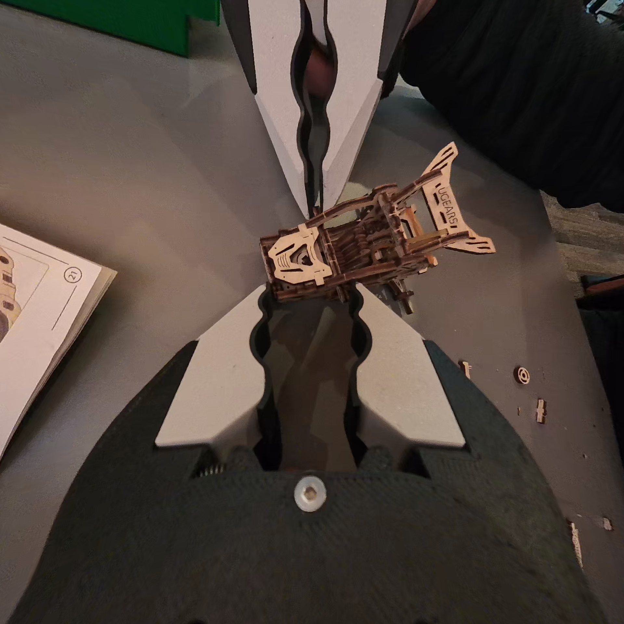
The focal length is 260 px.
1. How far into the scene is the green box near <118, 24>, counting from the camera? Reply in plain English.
It's 15.3 centimeters away.
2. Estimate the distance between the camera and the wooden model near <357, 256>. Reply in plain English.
It's 14.5 centimeters away.
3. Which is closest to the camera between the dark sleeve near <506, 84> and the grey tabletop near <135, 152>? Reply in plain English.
The grey tabletop sits closer.
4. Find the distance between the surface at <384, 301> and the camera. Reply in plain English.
Close to 18.4 centimeters.
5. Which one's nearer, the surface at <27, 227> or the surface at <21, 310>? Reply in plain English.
Should be the surface at <21, 310>.
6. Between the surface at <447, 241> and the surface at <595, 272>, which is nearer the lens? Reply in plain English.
The surface at <447, 241> is nearer the lens.
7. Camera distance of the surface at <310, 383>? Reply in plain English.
Roughly 15.0 centimeters from the viewpoint.
